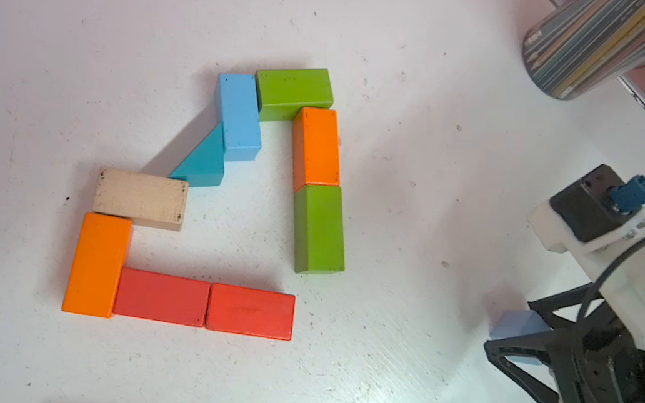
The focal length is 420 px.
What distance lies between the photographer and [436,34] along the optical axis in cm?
43.1

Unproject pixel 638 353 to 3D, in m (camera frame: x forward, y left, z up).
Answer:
(0.268, -0.178, -0.081)

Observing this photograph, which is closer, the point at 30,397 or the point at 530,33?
the point at 30,397

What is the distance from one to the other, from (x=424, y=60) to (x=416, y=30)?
0.03 metres

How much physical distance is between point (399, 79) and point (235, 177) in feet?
0.60

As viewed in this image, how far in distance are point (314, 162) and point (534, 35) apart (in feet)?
0.95

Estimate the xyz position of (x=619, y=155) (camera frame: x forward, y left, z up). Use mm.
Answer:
(483, -304, 45)

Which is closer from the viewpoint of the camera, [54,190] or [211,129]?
[54,190]

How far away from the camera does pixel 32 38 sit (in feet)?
0.95

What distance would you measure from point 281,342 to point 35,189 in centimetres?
20.3

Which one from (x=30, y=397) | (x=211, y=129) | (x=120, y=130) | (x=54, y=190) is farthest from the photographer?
(x=211, y=129)

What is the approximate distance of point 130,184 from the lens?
10.51 inches

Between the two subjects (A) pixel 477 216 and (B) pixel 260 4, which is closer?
(B) pixel 260 4

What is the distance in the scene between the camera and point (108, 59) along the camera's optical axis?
0.31 m

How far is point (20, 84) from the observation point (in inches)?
10.97

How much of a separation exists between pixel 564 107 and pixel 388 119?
0.21 metres

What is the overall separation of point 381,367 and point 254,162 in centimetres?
18.0

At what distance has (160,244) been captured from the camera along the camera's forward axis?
293mm

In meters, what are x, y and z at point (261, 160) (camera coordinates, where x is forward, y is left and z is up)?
(0.336, 0.051, 0.032)

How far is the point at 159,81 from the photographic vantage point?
31.9cm

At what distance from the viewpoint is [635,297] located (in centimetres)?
26.4

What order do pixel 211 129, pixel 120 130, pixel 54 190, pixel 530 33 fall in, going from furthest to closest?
pixel 530 33 > pixel 211 129 > pixel 120 130 > pixel 54 190

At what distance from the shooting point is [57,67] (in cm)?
29.1
